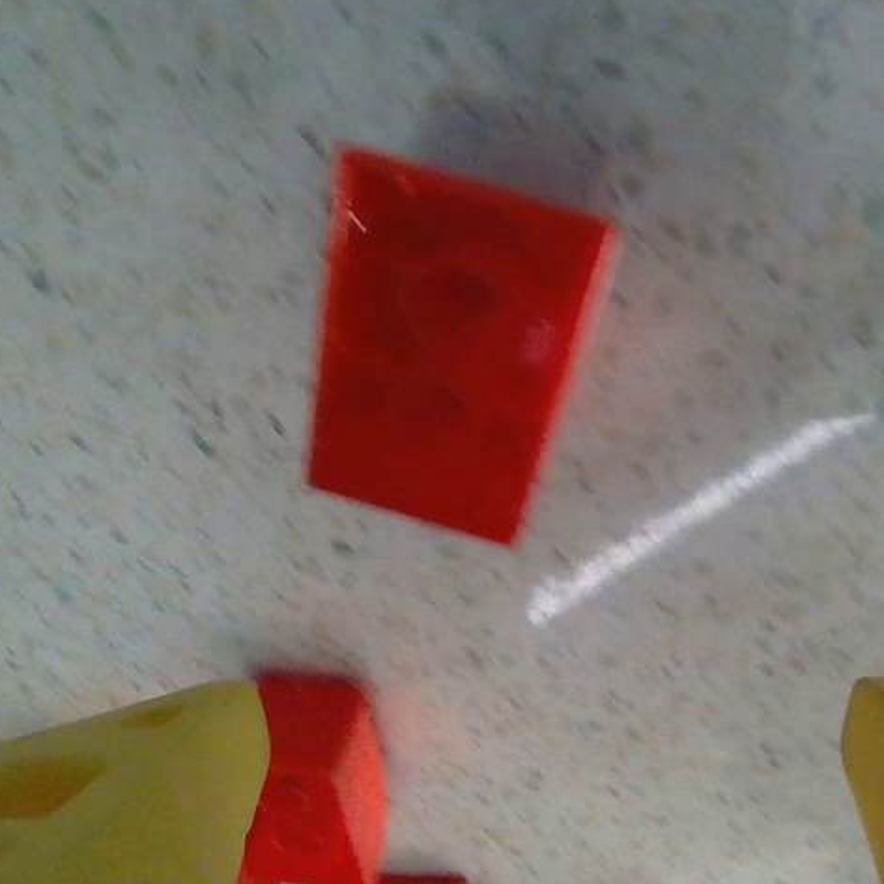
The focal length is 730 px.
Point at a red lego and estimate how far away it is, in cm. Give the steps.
Pixel: (468, 286)
Edges: (324, 313), (567, 385)
Apparent span = √((567 − 324)² + (385 − 313)²) = 253 px
Actual span ≈ 3.1 cm
Distance from the camera = focal length × actual span / apparent span = 730 × 3.1 / 253 = 8.9 cm
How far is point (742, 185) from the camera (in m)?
0.097
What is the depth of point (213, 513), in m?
0.141
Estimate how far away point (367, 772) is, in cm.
16.3
